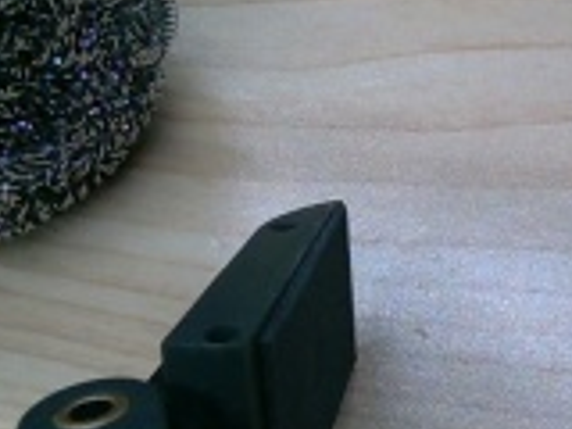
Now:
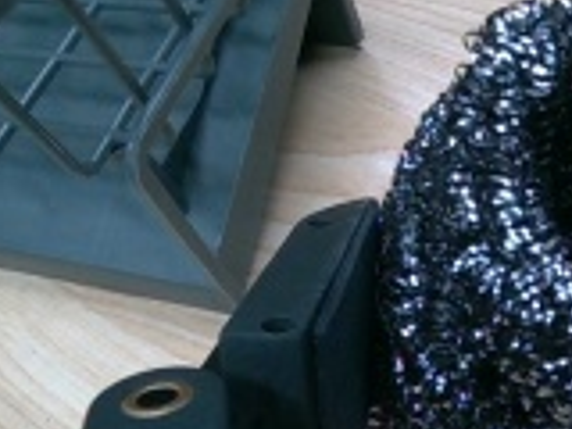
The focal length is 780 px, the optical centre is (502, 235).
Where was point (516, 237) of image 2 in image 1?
out of view
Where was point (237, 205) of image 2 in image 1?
out of view
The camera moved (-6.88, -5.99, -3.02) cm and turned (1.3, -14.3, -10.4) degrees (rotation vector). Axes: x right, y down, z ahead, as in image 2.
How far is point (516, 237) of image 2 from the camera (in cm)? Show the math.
Match in image 1: out of view, so can't triangulate
Depth by eye ≈ 7.9 cm
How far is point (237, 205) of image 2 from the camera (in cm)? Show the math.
Match in image 1: out of view, so can't triangulate
Depth by eye ≈ 18.5 cm
